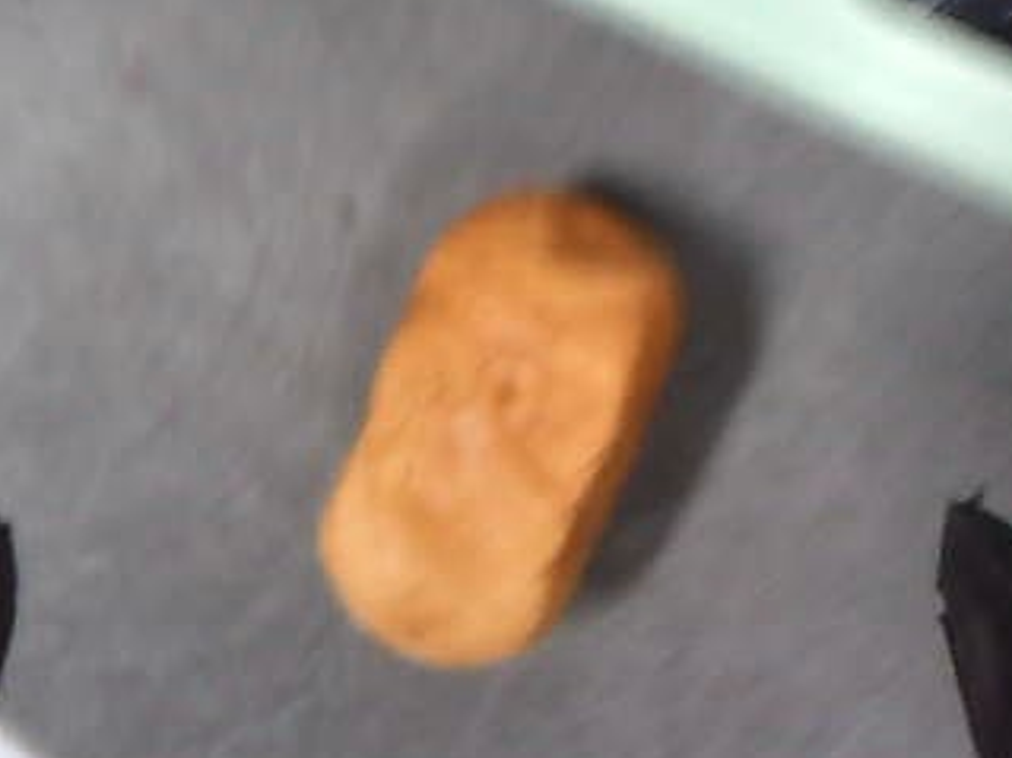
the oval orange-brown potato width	50 millimeters
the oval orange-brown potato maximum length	94 millimeters
